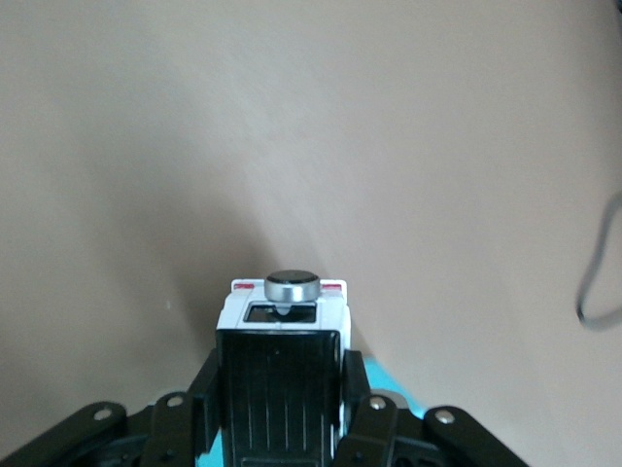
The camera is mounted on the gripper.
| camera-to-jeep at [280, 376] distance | 13.6 centimeters |
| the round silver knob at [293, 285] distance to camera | 15.1 centimeters |
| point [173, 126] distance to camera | 28.0 centimeters |
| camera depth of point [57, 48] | 25.9 centimeters |
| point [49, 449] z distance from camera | 9.5 centimeters |
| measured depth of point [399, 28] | 30.0 centimeters |
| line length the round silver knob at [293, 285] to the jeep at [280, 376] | 3.4 centimeters |
